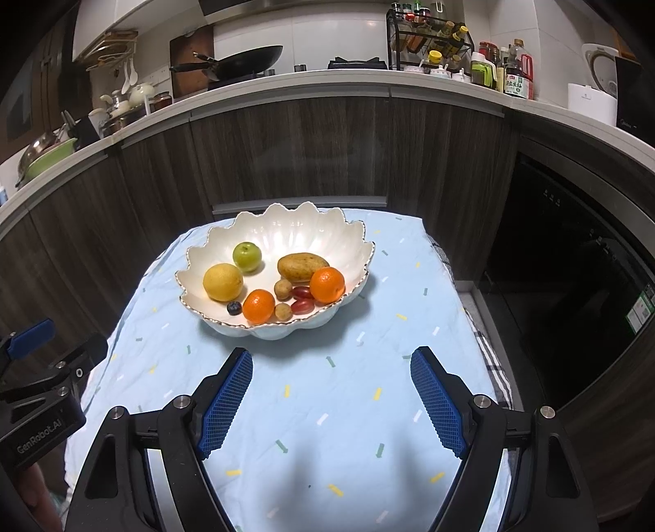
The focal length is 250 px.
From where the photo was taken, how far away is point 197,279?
343mm

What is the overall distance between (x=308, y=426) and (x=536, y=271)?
68.4cm

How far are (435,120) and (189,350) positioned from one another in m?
0.76

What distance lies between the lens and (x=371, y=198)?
0.73 metres

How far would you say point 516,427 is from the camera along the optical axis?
0.06 meters

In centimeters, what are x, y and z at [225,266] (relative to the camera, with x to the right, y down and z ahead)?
(-14.8, -2.3, 33.5)

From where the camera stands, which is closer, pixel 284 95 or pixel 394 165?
pixel 284 95

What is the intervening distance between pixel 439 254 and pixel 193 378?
423mm

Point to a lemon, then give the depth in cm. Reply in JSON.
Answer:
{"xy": [223, 282], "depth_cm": 32.8}

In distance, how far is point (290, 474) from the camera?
0.18 metres

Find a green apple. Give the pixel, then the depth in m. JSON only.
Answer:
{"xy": [246, 255], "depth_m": 0.376}

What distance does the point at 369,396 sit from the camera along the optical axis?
24.4 centimetres

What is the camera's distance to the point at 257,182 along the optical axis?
71.5cm

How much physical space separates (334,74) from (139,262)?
97.6 centimetres

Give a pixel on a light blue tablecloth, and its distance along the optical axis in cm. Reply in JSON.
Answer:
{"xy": [327, 393], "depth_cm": 25.1}

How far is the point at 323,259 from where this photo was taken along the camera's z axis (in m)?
0.37

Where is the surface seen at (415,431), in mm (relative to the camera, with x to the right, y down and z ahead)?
(83, 146, 208)

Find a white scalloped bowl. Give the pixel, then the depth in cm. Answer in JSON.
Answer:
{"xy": [286, 223], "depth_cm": 44.2}

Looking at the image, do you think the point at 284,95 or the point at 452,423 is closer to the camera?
the point at 452,423

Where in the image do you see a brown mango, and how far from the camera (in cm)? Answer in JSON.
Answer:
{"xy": [301, 266], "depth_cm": 35.3}

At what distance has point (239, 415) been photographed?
0.754 feet

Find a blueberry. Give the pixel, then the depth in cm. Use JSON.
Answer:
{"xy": [234, 307], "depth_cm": 32.8}

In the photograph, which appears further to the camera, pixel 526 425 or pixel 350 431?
pixel 350 431
